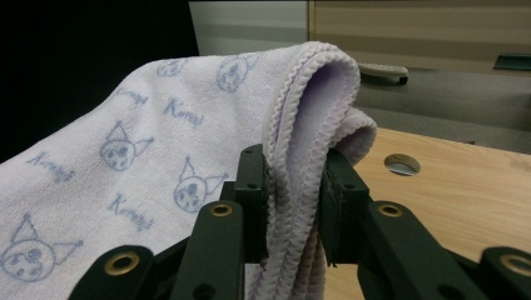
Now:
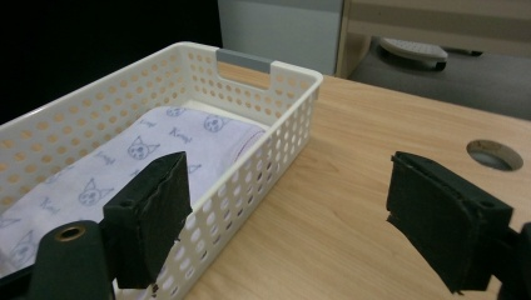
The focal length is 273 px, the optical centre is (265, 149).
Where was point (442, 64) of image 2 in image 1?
[404, 79]
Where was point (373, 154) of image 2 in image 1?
hidden
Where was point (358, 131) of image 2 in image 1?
hidden
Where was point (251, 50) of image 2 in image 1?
hidden
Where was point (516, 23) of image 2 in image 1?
[453, 45]
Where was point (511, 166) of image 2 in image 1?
[412, 172]
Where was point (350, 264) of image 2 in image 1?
hidden
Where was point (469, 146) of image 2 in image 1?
[387, 159]
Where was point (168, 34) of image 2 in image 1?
hidden
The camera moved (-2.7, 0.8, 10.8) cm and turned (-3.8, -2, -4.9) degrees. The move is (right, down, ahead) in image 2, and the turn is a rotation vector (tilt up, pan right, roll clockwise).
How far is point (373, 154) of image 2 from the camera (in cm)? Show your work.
Same point in image 1: hidden, so can't triangulate
Depth by eye ≈ 29.9 cm
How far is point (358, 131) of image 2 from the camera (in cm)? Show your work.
Same point in image 1: hidden, so can't triangulate
Depth by eye ≈ 32.8 cm
